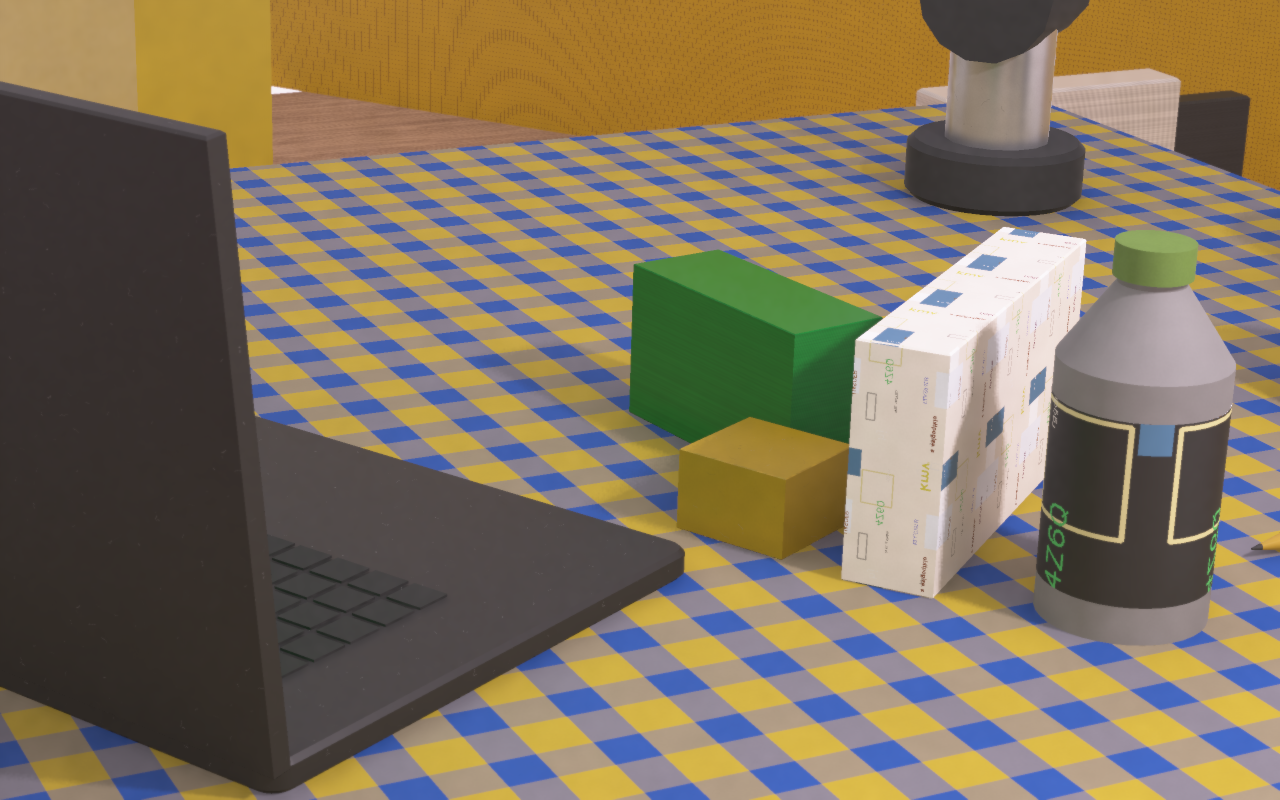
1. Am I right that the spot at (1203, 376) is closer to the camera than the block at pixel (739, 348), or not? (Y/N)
Y.
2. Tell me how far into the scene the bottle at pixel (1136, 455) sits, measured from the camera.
Approximately 948 mm.
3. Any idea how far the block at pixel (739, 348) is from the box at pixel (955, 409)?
Approximately 150 mm.
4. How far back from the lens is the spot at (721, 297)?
Approximately 1128 mm.
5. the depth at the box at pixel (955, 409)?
Approximately 991 mm.
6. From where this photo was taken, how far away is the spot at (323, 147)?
Approximately 5175 mm.
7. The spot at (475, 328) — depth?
Approximately 1306 mm.
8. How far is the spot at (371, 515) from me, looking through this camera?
Approximately 1039 mm.
